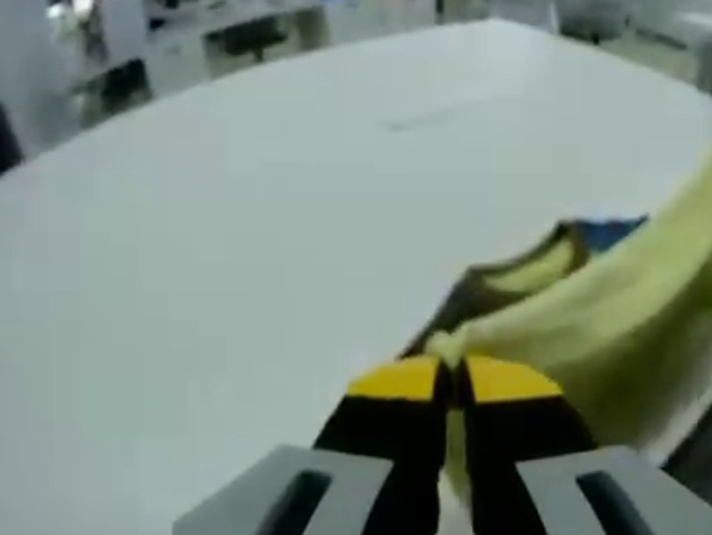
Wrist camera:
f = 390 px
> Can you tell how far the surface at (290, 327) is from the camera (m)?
I'd estimate 0.36 m.
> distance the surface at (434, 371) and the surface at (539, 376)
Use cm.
That's roughly 3 cm.
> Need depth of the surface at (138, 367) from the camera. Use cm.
That's 34 cm.
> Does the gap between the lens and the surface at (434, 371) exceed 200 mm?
no
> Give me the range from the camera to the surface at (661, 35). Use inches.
Its depth is about 112 in.
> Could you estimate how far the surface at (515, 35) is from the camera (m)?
I'd estimate 0.95 m.
